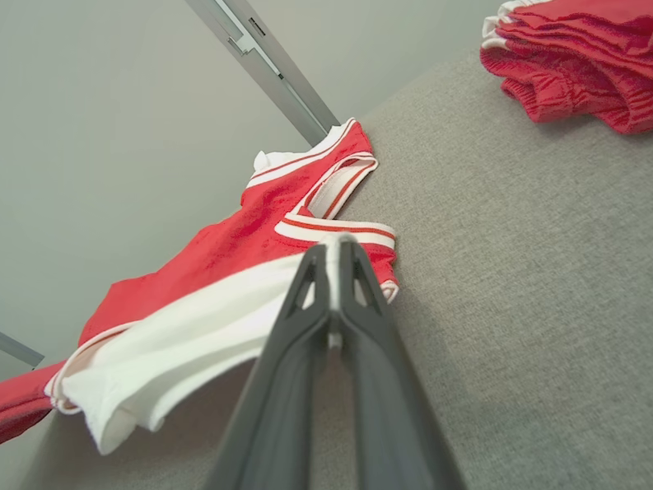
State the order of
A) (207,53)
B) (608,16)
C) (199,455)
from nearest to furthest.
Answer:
(608,16) → (199,455) → (207,53)

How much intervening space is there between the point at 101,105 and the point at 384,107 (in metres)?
0.575

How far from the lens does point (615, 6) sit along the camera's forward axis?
19.7 centimetres

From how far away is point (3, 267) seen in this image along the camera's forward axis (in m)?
0.922

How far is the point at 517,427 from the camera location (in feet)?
0.512

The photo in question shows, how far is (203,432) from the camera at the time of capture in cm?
25.2

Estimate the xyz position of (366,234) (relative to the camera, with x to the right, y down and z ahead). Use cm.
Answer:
(2.4, -0.7, 25.2)

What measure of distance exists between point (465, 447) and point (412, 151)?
0.700 ft

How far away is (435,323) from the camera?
0.662 ft

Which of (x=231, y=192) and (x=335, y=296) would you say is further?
(x=231, y=192)

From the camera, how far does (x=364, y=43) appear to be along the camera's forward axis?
27.45 inches

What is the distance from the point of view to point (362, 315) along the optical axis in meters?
0.079

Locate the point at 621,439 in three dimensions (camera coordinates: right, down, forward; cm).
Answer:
(9.8, 6.5, 13.6)

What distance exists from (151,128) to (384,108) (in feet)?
1.709

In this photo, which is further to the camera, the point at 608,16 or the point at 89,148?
the point at 89,148

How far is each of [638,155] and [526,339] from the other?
108 mm

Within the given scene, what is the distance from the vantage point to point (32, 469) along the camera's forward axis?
382 mm

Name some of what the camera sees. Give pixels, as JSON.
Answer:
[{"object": "sleeve", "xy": [190, 341]}]
